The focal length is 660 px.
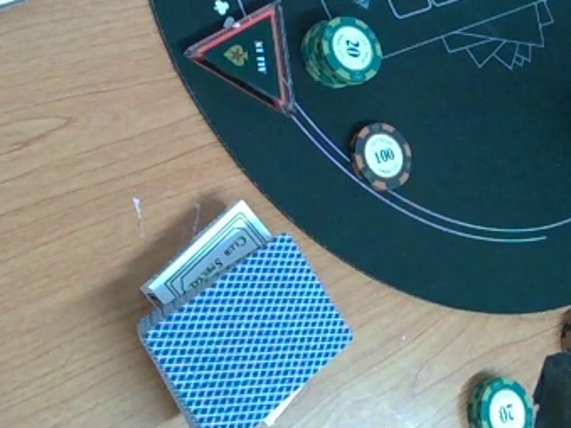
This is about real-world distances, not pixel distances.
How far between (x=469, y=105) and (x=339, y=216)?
13.1 cm

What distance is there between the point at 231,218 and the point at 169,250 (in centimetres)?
3.5

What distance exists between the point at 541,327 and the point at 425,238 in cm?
10.2

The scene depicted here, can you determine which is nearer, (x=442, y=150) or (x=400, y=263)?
(x=400, y=263)

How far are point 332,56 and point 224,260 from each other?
133 mm

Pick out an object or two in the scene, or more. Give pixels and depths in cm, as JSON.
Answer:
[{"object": "red triangle marker", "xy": [243, 54], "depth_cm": 36.0}, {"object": "card deck", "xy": [246, 341], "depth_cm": 30.1}]

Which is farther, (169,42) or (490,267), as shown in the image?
(490,267)

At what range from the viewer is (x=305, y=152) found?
374 millimetres

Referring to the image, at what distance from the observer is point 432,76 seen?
0.428 metres

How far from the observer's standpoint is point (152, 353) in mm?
283

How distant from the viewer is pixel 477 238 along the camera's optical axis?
1.385ft

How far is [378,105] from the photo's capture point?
0.404 m

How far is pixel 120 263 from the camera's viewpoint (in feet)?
1.040

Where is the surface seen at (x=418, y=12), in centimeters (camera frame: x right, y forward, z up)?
(8.7, 43.3, 13.3)

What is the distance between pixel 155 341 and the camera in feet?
0.929

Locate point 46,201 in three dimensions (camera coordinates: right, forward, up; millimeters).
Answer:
(-114, 305, 6)

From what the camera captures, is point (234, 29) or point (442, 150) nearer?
point (234, 29)

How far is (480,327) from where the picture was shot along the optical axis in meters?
0.414
